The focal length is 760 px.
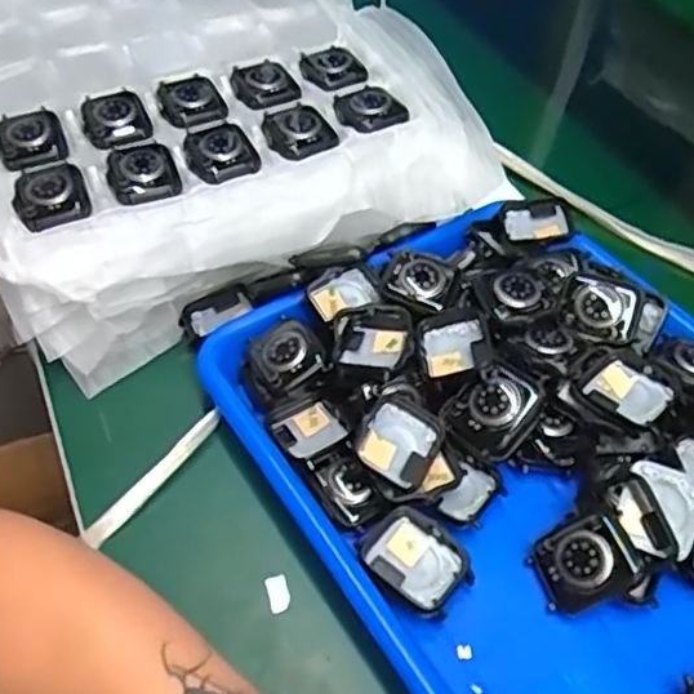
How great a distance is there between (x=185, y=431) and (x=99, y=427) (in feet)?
0.166

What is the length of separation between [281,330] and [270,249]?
0.046 metres

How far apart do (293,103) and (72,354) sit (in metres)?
0.201

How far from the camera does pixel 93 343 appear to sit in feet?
1.356

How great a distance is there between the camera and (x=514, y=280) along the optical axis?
418 mm

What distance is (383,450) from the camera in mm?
379

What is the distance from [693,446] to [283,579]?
0.211 m

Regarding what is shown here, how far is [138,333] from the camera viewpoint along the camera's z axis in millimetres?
435

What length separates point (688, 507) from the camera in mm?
350

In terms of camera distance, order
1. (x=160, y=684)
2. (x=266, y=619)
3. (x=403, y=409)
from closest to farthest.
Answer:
(x=160, y=684) < (x=266, y=619) < (x=403, y=409)

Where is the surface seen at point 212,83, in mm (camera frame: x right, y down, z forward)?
(-87, -170, 483)

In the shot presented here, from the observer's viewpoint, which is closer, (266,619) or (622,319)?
(266,619)

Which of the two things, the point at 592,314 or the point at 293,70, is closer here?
the point at 592,314

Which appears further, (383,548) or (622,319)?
(622,319)

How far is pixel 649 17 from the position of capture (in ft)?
2.961

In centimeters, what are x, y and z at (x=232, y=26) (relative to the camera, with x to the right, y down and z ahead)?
(-8.0, -22.5, 52.3)

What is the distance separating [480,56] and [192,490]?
2.659 ft

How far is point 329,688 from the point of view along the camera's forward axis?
13.15 inches

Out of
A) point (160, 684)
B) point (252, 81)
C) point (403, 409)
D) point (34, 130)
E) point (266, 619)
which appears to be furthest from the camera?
point (252, 81)

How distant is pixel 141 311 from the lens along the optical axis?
421 millimetres

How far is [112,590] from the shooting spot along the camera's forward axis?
299 mm

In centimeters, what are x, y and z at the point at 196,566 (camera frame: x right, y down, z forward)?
(-7.1, 10.3, 36.0)

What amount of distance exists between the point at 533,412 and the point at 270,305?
0.504 feet
